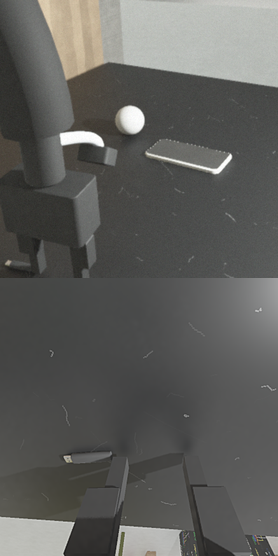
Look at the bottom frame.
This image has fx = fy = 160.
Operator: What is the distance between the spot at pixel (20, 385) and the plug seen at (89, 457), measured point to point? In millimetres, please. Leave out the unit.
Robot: 73
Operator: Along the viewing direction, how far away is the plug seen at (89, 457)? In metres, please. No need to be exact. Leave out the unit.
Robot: 0.14
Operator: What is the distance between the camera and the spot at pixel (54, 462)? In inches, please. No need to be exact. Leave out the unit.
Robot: 6
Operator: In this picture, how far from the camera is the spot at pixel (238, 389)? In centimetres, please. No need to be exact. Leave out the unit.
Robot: 10
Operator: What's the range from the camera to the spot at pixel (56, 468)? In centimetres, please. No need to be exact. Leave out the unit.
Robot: 16
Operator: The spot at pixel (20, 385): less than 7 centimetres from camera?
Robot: No.
